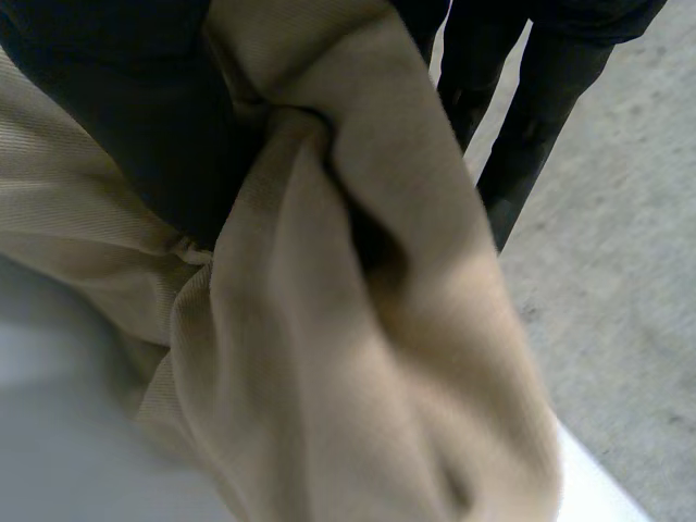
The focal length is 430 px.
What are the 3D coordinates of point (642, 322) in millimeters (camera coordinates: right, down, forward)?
(376, 82, 535)

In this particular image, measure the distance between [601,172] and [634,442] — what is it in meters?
0.35

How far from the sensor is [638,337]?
0.54 metres

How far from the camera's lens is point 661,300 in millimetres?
528

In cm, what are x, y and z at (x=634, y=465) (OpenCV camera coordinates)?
(36.2, 26.0, 52.9)

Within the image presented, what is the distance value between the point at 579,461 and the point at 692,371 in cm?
18.6

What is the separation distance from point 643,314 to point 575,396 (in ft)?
0.44

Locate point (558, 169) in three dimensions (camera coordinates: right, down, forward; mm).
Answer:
(295, -122, 587)

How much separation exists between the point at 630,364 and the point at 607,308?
0.245 feet

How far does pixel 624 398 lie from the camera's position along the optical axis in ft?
1.77

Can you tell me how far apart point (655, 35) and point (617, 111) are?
10.3cm

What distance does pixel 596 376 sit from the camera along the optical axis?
1.814ft

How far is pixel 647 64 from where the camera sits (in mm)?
550

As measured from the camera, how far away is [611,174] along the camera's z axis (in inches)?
22.03

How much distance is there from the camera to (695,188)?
0.52m

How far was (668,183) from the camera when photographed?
53.3 centimetres

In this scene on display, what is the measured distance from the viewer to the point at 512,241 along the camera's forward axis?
1.990ft

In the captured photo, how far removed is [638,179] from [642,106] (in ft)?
0.32
